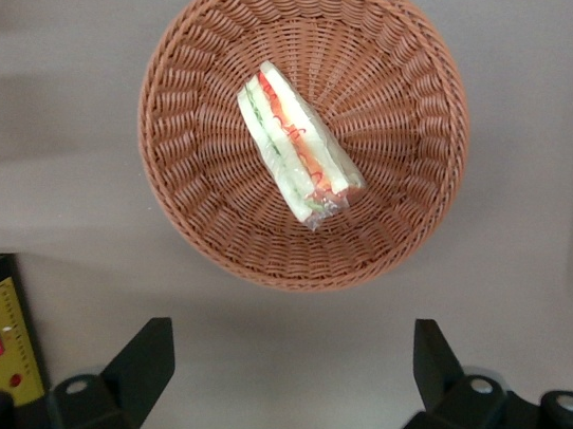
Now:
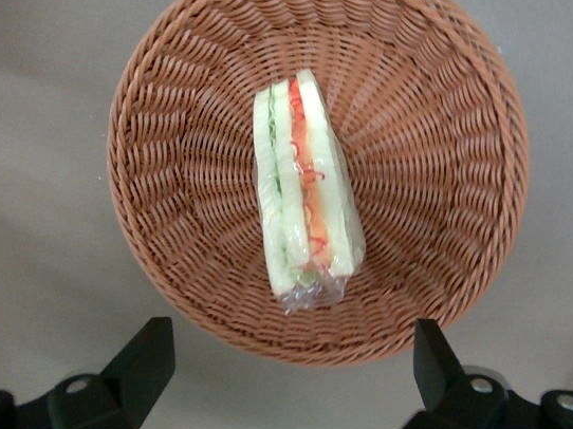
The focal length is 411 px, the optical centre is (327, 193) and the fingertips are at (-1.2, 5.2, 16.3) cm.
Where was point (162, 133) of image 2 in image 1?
[178, 131]
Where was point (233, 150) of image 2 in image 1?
[237, 146]
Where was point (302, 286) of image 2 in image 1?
[318, 208]
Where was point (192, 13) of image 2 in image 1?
[184, 31]
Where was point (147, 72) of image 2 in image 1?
[159, 85]
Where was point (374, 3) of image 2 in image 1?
out of view
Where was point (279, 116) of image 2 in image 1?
[260, 102]
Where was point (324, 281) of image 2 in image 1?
[332, 200]
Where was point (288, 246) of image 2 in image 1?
[297, 186]
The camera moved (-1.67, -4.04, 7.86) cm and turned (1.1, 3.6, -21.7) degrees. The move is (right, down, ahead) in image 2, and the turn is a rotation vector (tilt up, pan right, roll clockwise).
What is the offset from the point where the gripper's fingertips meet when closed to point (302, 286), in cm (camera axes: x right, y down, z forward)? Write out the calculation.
In image 1: (318, 208)
Lens distortion: small
With the camera's turn undone = (318, 208) rotated by (-1.1, -3.6, 21.7) degrees = (286, 207)
Disparity in y = 207 - 286 = -79 px
Pixels from centre = 207 - 193 = 14 px
Depth = (focal length · move down - pixels from centre · move ahead) / disparity = (411 · (-4.04) - 14 · 7.86) / (-79) = (-1660.44 - 110.04) / (-79) = -1770.48 / (-79) = 22.4 cm
Right of the camera = (x - centre x) · depth / focal length = (302 - 327) · 22.4 / 411 = -1.4 cm
Down from the camera = (y - centre y) · depth / focal length = (286 - 193) · 22.4 / 411 = 5.1 cm
From the fingertips = (right, down, depth) - fingertips = (-1.4, 5.1, 22.4) - (-1.2, 5.2, 16.3) = (-0.2, -0.1, 6.1) cm
Would closing now pinch that exact spot? no
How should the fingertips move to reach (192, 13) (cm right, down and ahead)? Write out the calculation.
In image 1: (184, 31)
Lens distortion: too large to triangulate
Depth ≈ 26.2 cm
Right of the camera = (x - centre x) · depth / focal length = (192 - 327) · 26.2 / 411 = -8.6 cm
Down from the camera = (y - centre y) · depth / focal length = (13 - 193) · 26.2 / 411 = -11.5 cm
From the fingertips = (right, down, depth) - fingertips = (-8.6, -11.5, 26.2) - (-1.2, 5.2, 16.3) = (-7.4, -16.7, 9.9) cm
Would closing now pinch that exact spot? no
